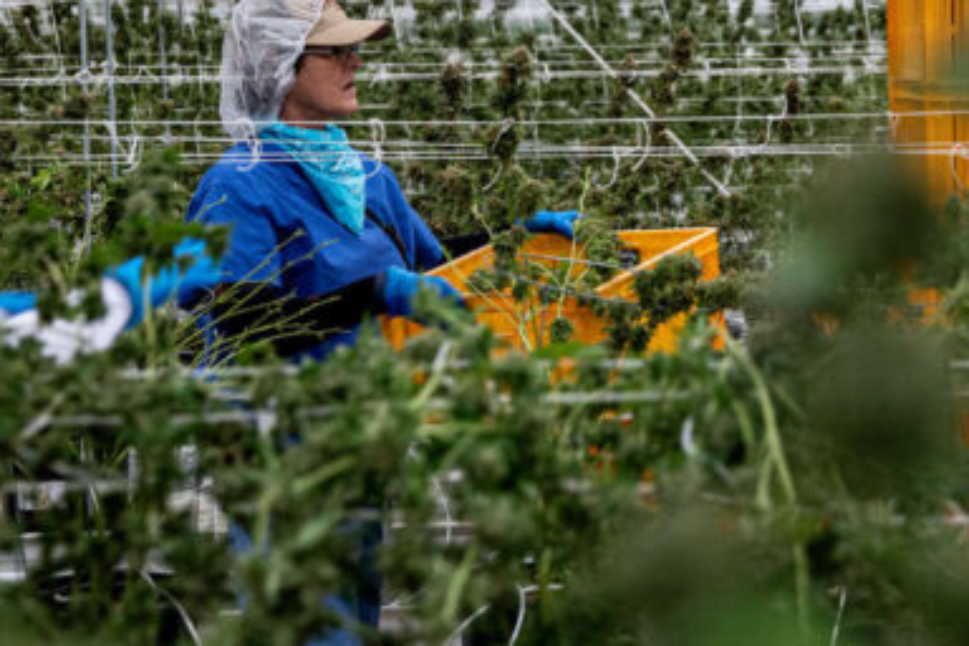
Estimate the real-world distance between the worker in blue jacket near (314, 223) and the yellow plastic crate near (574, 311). Around 48 centimetres.
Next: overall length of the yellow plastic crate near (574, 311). Around 58 centimetres.
